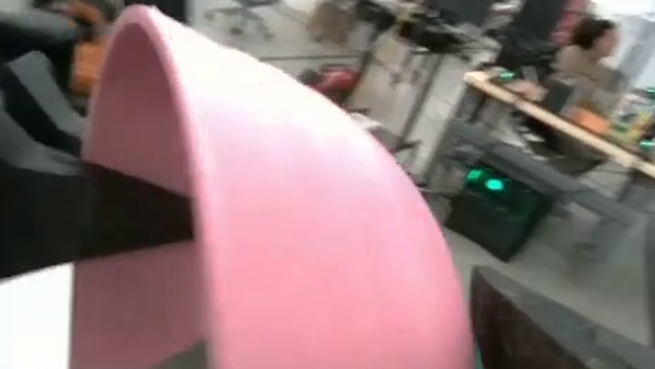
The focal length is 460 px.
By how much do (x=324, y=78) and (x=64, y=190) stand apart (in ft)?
11.699

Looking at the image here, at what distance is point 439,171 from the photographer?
340.1 centimetres

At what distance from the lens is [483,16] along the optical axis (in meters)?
2.866

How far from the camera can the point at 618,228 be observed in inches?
111.17

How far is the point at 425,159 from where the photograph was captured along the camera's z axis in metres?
3.646

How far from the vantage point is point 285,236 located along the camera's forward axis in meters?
0.063

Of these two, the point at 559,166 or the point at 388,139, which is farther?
the point at 388,139

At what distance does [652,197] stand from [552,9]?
1474 millimetres

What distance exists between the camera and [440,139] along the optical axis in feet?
10.743

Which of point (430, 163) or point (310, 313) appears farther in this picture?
point (430, 163)

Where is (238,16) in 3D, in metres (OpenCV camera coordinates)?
(-1.006, -1.914, 5.369)

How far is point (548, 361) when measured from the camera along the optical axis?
6.7 cm

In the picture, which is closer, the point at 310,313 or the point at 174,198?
the point at 310,313

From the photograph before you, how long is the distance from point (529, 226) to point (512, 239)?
13.2cm

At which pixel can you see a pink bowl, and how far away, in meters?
(321, 359), 0.059 meters

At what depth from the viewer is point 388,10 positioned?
3.075 meters

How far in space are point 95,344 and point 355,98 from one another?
375.6 cm

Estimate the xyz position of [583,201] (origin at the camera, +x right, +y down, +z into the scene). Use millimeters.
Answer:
(1618, 106, 2772)
